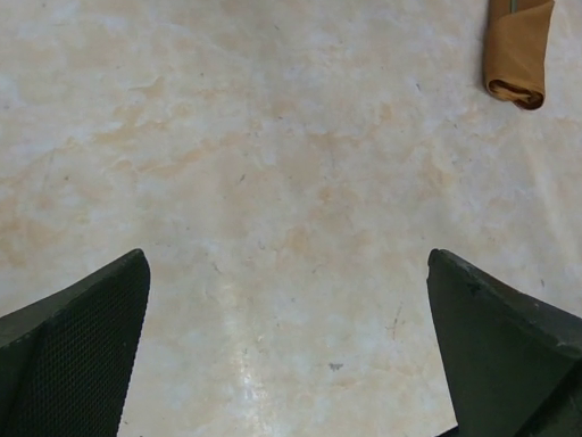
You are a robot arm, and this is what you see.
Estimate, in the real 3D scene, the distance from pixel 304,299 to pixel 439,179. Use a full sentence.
Measured point to point, pixel 304,299 and pixel 439,179 are 7.5in apart.

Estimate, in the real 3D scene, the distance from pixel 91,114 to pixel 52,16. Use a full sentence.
Measured point to point, pixel 91,114 and pixel 52,16 are 2.9in apart.

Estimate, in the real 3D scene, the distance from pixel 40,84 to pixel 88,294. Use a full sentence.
Measured point to point, pixel 40,84 and pixel 88,294 are 10.4in apart.

